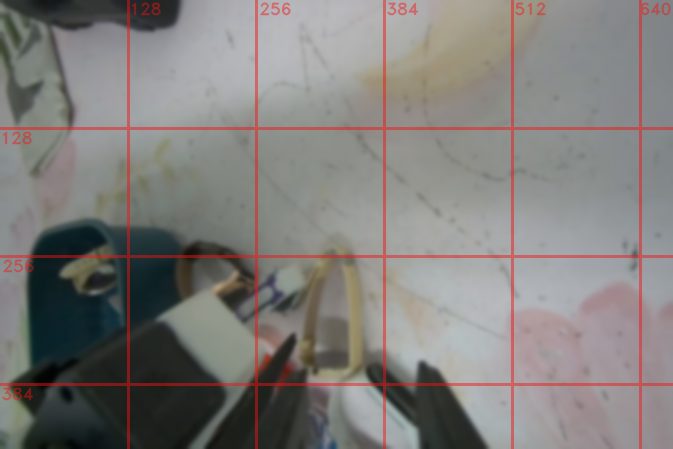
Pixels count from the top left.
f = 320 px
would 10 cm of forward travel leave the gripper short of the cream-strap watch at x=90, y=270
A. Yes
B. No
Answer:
A
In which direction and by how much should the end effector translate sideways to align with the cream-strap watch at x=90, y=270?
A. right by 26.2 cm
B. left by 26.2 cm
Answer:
B
